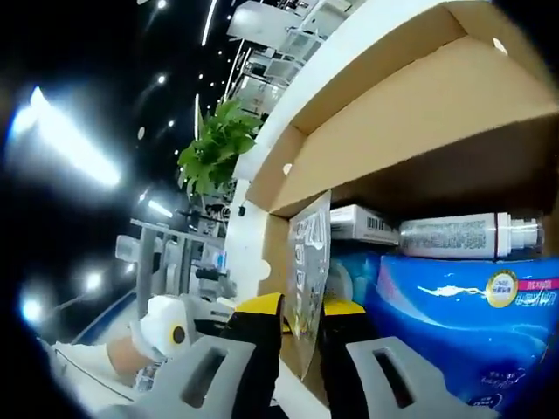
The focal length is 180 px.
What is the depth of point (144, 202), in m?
2.681
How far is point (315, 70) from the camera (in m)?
0.504
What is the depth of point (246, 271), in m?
0.653
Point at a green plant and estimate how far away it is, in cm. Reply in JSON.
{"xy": [214, 148], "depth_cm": 50.8}
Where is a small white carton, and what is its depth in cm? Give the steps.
Pixel: (362, 223)
Edge pixels: (363, 241), (366, 209)
Apparent span = √((366 − 363)² + (241 − 209)²) = 32 px
Physical span ≈ 2.4 cm
Depth = focal length × physical span ÷ apparent span = 180 × 2.4 ÷ 32 = 13.5 cm
